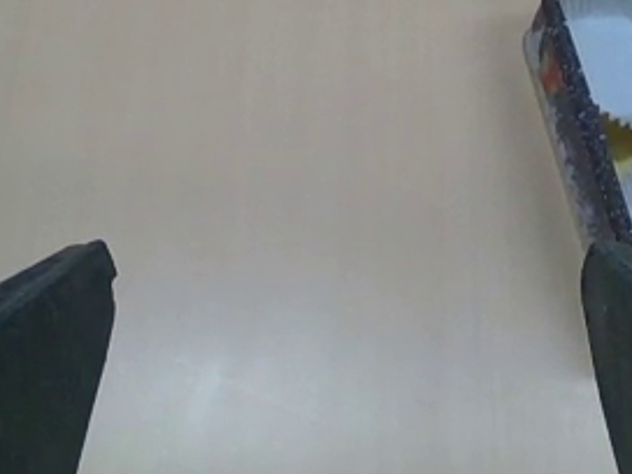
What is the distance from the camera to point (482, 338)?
38.1 cm

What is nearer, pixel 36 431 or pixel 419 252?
pixel 36 431

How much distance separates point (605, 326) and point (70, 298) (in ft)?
0.26

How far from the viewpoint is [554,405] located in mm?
373

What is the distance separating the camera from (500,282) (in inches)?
15.25

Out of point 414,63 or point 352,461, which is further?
point 414,63

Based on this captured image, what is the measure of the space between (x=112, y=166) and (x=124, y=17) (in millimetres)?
73

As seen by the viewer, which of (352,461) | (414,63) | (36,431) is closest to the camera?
(36,431)

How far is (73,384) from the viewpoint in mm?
138

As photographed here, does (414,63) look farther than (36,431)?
Yes

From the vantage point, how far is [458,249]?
391 mm

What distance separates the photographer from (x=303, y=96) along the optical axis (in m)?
0.41

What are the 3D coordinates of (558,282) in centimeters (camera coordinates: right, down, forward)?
(10.5, 1.9, 38.7)

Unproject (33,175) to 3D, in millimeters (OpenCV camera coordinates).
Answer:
(-121, -27, 400)

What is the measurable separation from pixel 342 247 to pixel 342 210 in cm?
1.7

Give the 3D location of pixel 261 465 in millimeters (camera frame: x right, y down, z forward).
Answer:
(-21, 89, 368)

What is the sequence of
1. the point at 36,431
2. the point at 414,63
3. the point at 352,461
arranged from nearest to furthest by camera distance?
the point at 36,431
the point at 352,461
the point at 414,63

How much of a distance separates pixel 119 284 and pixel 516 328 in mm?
167

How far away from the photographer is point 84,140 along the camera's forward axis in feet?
1.33

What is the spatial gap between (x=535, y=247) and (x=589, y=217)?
2.8 centimetres

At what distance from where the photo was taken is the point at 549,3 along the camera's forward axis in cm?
37.0

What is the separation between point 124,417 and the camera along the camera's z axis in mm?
373

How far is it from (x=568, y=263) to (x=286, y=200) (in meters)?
0.12
